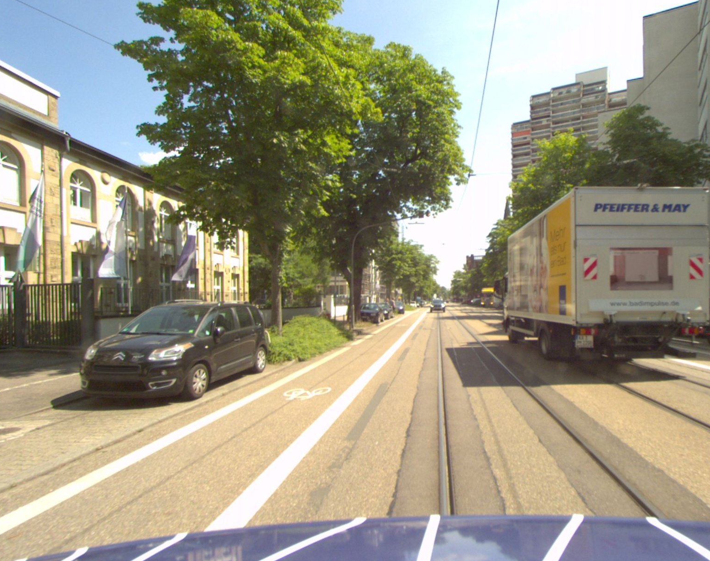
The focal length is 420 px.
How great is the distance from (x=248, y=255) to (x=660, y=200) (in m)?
32.0

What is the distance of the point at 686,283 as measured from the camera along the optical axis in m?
5.77

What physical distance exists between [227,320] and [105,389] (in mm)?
2451

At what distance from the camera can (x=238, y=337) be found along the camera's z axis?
30.1 feet

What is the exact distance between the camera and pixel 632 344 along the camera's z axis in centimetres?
591

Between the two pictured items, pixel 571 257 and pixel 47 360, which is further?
pixel 47 360

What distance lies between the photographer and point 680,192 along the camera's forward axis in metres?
5.89

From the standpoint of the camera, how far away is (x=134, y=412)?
7.45 m

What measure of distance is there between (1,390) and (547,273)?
35.5ft

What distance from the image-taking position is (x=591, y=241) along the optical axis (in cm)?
639

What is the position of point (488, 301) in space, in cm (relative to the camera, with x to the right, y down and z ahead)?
(2515, 382, 7518)

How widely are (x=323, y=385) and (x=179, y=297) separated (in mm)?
19949

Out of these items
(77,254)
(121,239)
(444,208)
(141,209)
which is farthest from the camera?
(444,208)

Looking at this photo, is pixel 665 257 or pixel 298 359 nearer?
pixel 665 257

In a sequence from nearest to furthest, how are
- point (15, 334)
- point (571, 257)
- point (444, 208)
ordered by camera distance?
point (571, 257) < point (15, 334) < point (444, 208)

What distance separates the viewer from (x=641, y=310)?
5.86m

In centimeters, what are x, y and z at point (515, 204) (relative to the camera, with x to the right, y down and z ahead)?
(1431, -669, 3555)

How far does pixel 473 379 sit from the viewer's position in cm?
816

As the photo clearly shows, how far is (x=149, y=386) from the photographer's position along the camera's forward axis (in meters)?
6.99

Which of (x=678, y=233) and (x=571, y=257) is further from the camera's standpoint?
(x=571, y=257)

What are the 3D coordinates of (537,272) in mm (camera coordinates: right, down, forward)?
(4482, -216, 9623)

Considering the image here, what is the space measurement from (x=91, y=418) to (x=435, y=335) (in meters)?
13.9

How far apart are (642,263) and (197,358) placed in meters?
7.45
